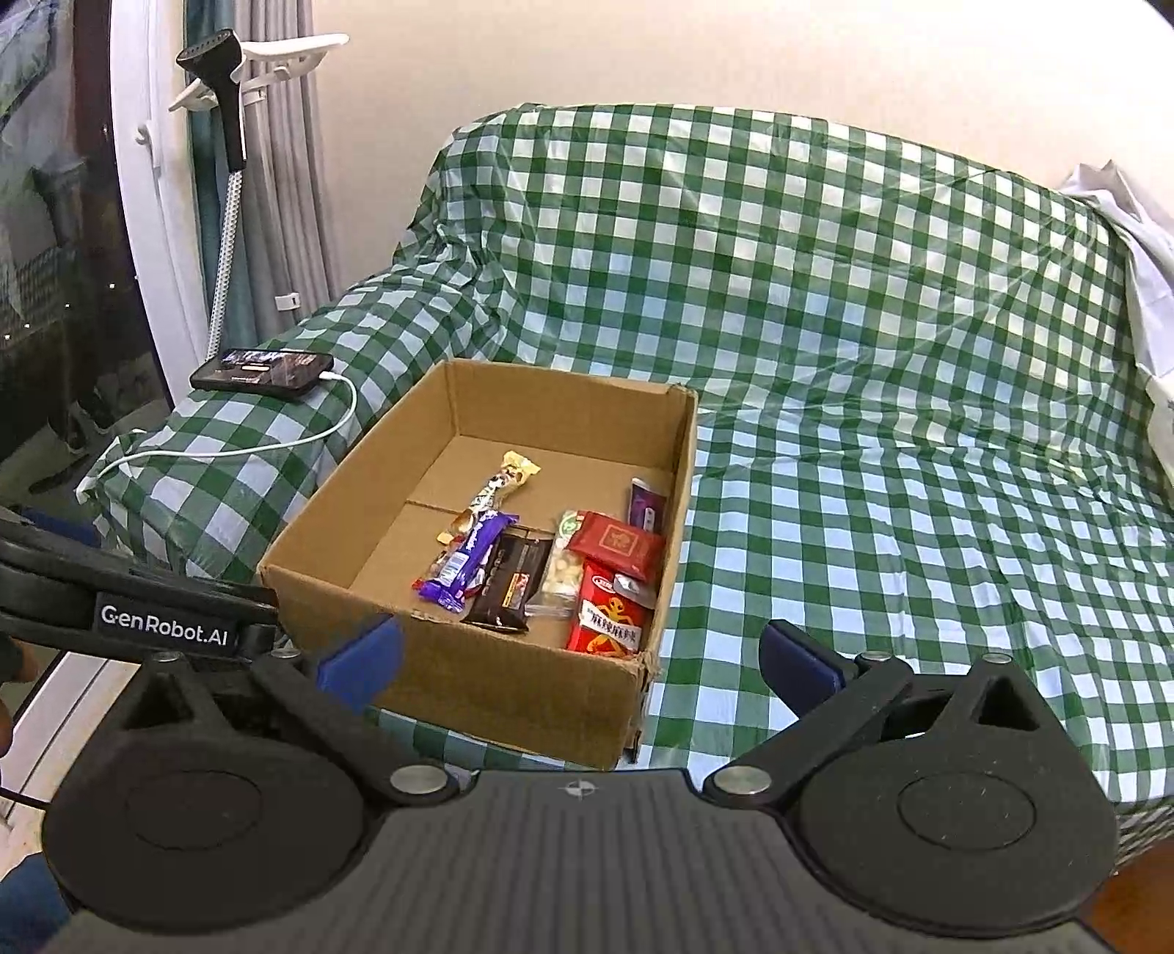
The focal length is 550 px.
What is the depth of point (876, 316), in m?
0.695
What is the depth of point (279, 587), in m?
0.335
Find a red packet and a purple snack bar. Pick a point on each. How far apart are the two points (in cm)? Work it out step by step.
Red packet: at (625, 548), depth ≈ 44.9 cm
Purple snack bar: at (446, 588), depth ≈ 43.0 cm
Offset across the image ≈ 14.8 cm
Depth offset = 44.9 − 43.0 = 1.9 cm
Straight-line distance = √(offset across the image² + depth offset²) = √(14.8² + 1.9²) = 14.9 cm
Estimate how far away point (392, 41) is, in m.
0.751
